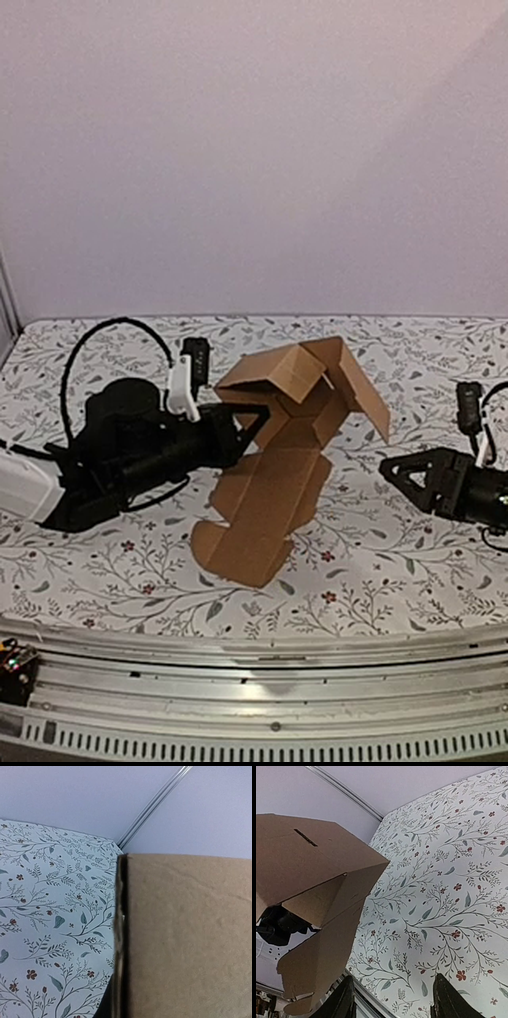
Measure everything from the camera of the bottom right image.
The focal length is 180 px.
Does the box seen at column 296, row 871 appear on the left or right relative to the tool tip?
left

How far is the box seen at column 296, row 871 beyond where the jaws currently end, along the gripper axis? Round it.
3 cm

